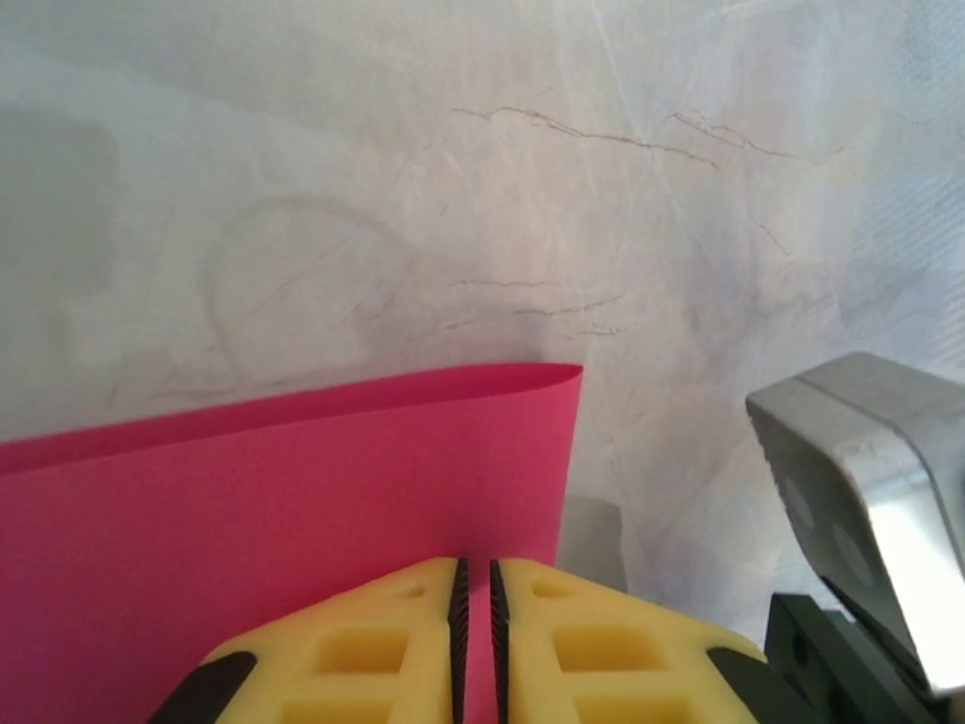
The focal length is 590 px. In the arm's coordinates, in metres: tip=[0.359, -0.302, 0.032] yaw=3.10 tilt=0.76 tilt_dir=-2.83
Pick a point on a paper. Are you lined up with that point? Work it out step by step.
Paper: at (303, 515)
Going straight down, the gripper lands at: (436, 560)
Error right in the picture ≈ -0.025 m
Error up in the picture ≈ 0.017 m
Picture right, in the arm's axes = (cos(yaw), sin(yaw)) = (cos(3.10), sin(3.10)) = (-0.999, 0.042)
Picture up, in the arm's axes = (-sin(yaw), cos(yaw)) = (-0.042, -0.999)
Move = error right × picture right + error up × picture up = -0.025 × (-0.999, 0.042) + 0.017 × (-0.042, -0.999) = (0.024, -0.018) m
Goal = tip + move = (0.359, -0.302) + (0.024, -0.018) = (0.383, -0.320) m
Distance to move = √(0.024² + (-0.018)²) = 0.030 m
Lined up (within 0.02 m)? 0.030 ≥ 0.02, so no
